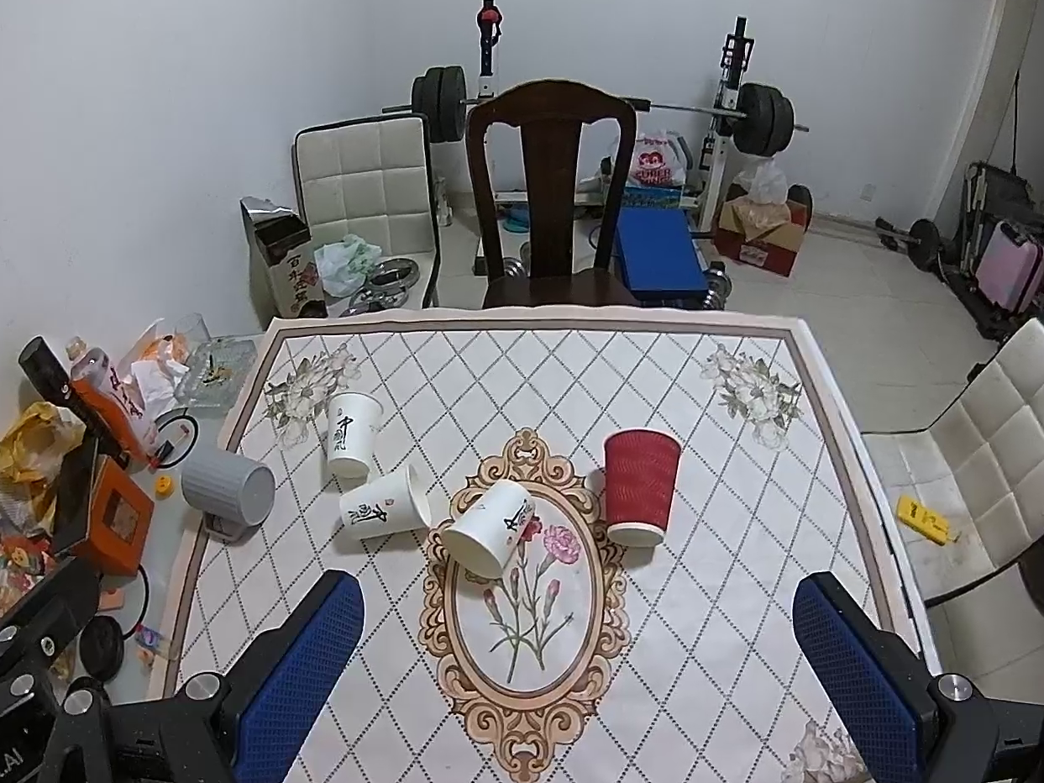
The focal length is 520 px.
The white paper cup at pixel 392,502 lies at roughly 49.9 cm from the camera.
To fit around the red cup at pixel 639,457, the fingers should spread 7.1 cm.
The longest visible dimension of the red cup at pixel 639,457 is 12.2 cm.
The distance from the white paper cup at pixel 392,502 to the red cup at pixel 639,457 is 25.8 cm.
